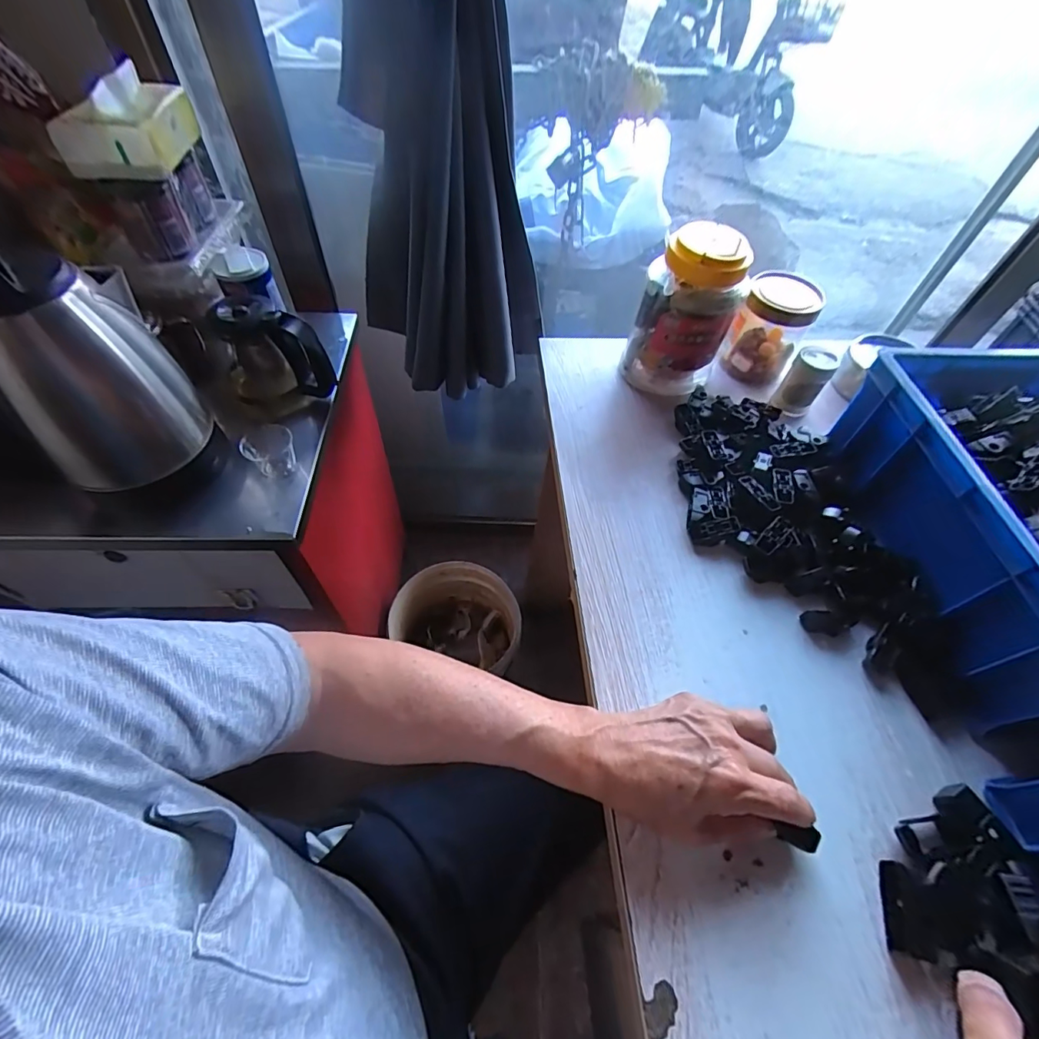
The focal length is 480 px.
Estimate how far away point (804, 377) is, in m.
0.553
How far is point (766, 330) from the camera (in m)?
0.573
